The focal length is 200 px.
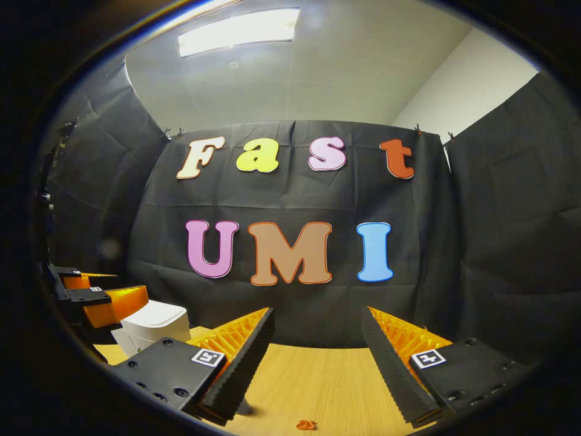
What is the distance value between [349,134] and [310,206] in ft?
2.191

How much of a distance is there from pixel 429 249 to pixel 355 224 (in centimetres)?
39.3

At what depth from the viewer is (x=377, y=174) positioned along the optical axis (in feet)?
3.169

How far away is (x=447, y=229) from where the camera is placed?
78.2cm

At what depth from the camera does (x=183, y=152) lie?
977 millimetres

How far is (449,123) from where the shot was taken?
4.113ft

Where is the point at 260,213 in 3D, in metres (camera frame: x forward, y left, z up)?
(0.893, 0.135, 0.026)

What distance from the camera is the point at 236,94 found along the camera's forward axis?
195.3cm

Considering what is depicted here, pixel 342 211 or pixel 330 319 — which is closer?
pixel 330 319

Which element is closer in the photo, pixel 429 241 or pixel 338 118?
pixel 429 241

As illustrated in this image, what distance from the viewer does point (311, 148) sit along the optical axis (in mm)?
1082

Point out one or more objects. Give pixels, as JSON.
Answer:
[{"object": "bin", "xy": [154, 324]}, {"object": "small orange crumpled paper", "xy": [306, 425]}]

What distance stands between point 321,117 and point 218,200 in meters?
2.503

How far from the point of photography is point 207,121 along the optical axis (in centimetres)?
233.7

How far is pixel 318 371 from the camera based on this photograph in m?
0.455

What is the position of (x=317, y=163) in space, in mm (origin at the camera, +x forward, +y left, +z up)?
(1021, -137, 332)

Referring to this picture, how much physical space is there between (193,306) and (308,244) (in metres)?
0.652
